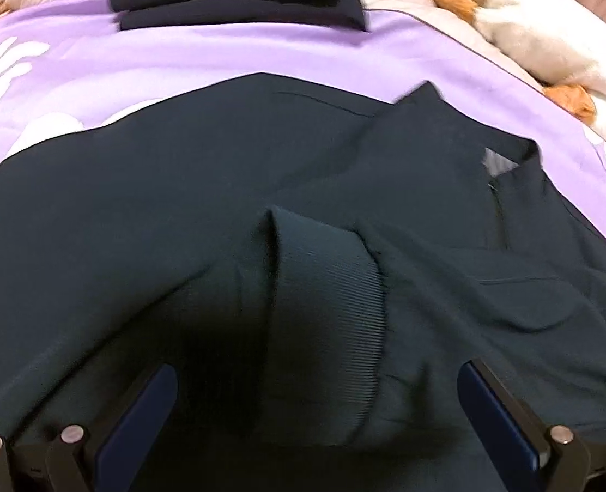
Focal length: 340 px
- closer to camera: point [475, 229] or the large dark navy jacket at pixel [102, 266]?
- The large dark navy jacket at pixel [102, 266].
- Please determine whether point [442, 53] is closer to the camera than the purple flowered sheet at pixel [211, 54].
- No.
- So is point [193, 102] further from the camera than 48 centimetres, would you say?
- No.
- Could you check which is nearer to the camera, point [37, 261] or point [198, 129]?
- Point [37, 261].
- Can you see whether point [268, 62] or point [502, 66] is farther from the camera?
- Point [502, 66].
